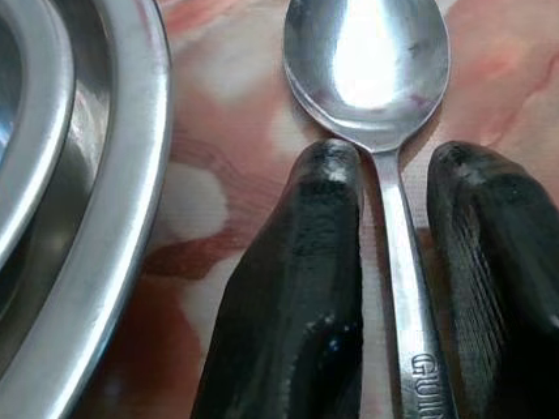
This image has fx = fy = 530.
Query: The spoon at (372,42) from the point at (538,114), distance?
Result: 4.5 centimeters
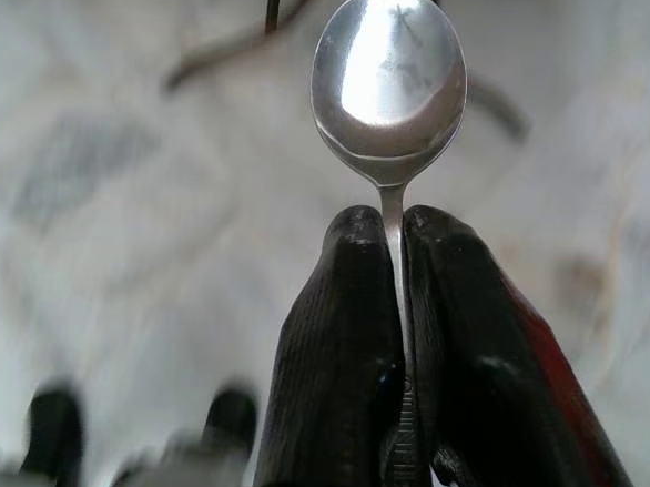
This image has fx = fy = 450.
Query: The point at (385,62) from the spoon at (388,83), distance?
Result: 0.5 centimeters
